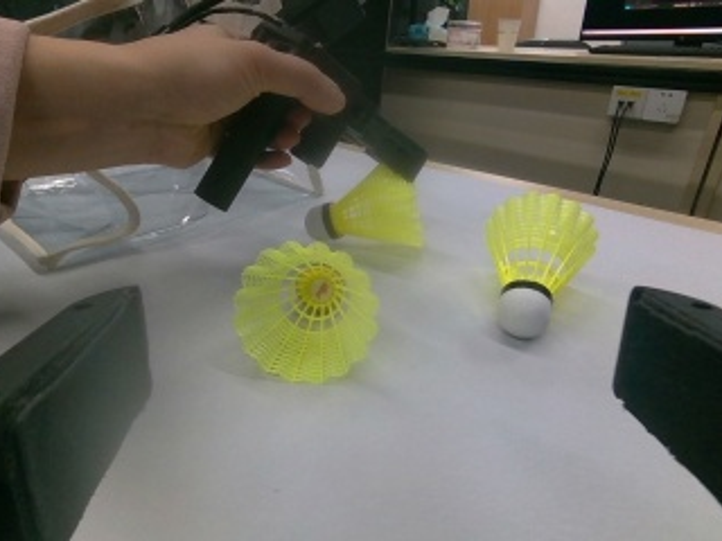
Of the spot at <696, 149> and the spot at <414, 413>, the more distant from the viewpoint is the spot at <696, 149>.
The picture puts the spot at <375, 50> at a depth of 135.6 centimeters.
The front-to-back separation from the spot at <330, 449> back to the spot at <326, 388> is 3.2 centimeters.
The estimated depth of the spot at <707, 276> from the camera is 33.1 centimeters.
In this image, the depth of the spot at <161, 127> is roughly 25.1 centimeters.
